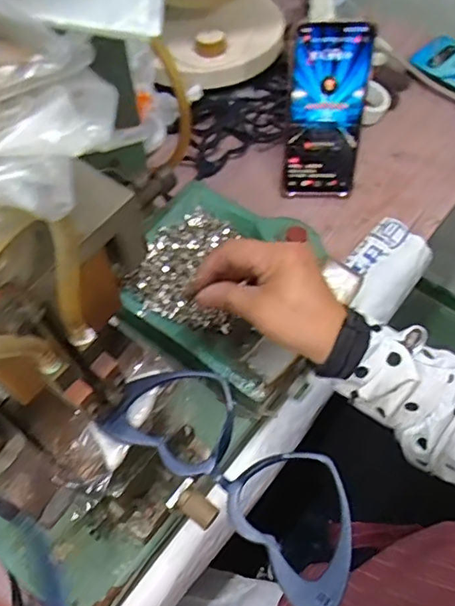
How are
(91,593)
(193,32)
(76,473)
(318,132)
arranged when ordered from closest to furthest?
(76,473), (91,593), (318,132), (193,32)

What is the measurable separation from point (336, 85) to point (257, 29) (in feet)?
0.55

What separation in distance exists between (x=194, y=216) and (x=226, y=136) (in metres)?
0.21

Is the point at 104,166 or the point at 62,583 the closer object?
the point at 62,583

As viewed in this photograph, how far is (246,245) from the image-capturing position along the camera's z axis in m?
0.35

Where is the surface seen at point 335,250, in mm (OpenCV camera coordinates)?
(116, -55, 578)

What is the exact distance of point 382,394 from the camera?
0.36 meters

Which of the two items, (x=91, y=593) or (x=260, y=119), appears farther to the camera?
(x=260, y=119)

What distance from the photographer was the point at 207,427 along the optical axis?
43.1cm

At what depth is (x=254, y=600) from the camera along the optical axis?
2.010 feet

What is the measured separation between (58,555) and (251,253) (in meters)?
0.26

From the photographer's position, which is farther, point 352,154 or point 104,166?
point 352,154

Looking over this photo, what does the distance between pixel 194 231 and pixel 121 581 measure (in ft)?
1.00

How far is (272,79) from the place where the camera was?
0.68 meters

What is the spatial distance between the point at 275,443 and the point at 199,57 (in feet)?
1.51

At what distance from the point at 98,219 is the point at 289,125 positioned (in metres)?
0.40

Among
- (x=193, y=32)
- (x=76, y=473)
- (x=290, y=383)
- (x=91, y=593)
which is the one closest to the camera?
(x=76, y=473)

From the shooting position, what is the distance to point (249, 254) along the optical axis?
1.152ft

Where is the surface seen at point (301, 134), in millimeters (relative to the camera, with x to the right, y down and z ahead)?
(77, -175, 567)

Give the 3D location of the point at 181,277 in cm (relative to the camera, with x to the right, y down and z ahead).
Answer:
(-4.1, -2.2, 46.9)

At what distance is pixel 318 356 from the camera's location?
1.167 feet

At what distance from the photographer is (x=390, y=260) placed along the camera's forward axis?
0.56 m

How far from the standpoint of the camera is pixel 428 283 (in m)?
1.40
